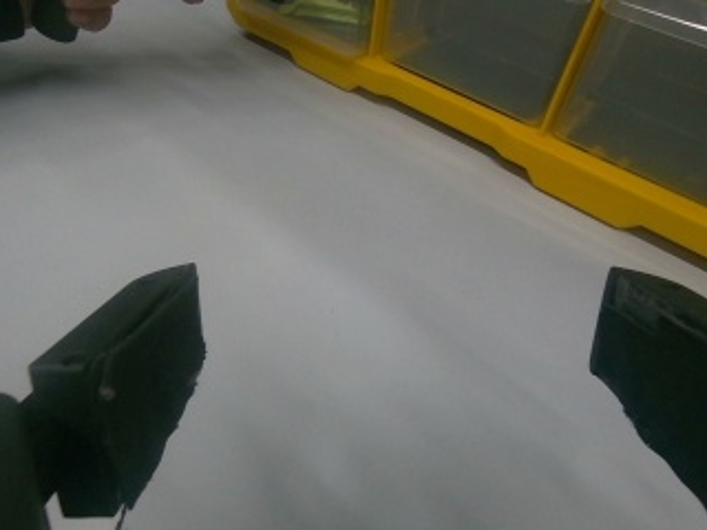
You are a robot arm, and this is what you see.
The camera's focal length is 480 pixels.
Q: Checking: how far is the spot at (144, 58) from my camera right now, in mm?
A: 338
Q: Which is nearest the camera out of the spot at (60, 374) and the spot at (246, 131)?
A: spot at (60, 374)
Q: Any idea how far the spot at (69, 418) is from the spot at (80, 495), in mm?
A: 14
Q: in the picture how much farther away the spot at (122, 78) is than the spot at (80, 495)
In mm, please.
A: 248
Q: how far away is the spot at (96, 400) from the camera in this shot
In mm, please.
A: 63
